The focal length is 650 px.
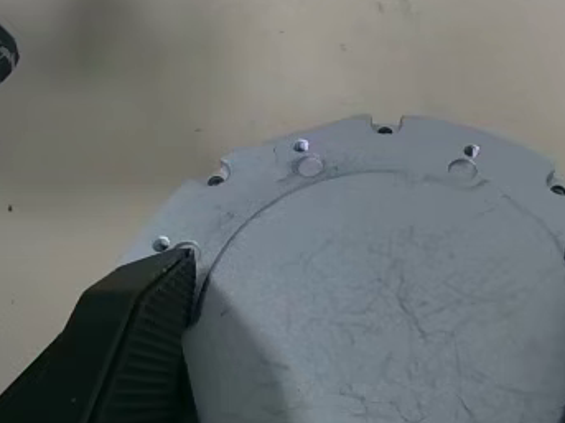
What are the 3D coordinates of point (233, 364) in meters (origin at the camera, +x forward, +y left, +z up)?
(0.089, 0.007, -0.021)

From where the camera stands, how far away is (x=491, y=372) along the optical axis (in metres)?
0.086

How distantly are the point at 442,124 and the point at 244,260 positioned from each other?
0.042 meters

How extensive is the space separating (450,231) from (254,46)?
0.095 meters

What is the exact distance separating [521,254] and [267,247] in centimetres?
3.8

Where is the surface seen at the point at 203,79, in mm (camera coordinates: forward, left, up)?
(170, 20, 34)

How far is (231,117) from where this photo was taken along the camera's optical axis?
0.535ft

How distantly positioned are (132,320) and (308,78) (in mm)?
106

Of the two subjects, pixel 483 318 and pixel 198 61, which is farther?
pixel 198 61

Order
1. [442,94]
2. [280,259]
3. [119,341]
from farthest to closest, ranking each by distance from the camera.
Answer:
[442,94] > [280,259] > [119,341]

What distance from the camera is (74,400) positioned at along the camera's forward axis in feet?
0.207

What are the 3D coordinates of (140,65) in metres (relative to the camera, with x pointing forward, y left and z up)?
(0.174, 0.038, 0.039)

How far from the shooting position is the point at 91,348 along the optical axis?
0.070m

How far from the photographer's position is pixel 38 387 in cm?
6.5

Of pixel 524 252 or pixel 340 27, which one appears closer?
pixel 524 252

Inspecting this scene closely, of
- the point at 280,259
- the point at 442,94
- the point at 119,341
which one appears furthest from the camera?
the point at 442,94

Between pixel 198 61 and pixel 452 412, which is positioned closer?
pixel 452 412

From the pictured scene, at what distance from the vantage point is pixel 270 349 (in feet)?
0.296

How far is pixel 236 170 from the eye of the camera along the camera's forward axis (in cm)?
11.1

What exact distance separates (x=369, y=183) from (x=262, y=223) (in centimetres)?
1.8

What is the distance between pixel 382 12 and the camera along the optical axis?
0.175 m

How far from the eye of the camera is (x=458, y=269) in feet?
0.310

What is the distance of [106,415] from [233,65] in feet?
0.403
